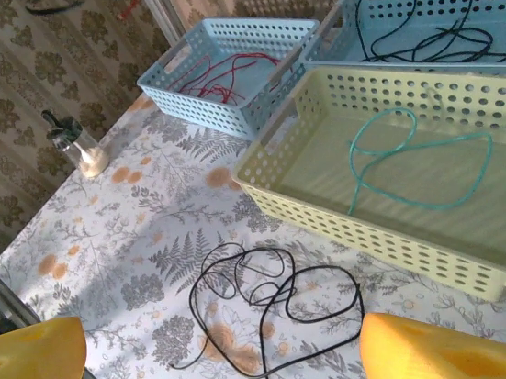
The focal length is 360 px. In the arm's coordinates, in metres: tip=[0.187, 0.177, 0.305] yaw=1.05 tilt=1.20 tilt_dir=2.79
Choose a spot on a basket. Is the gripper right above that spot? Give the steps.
Basket: pixel (294, 172)
Going straight down, the gripper lands: below the picture
Gap right in the picture ≈ -0.006 m
Gap up in the picture ≈ 0.322 m
Picture right, in the arm's axes = (cos(yaw), sin(yaw)) = (cos(1.05), sin(1.05)) = (0.498, 0.867)
Picture up, in the arm's axes = (-sin(yaw), cos(yaw)) = (-0.867, 0.498)
Move = gap right × picture right + gap up × picture up = -0.006 × (0.498, 0.867) + 0.322 × (-0.867, 0.498) = (-0.282, 0.155) m
Goal = tip + move = (0.187, 0.177) + (-0.282, 0.155) = (-0.095, 0.332) m
Length of the move = √((-0.282)² + 0.155²) = 0.322 m
Lined up (within 0.02 m)? 0.322 ≥ 0.02, so no
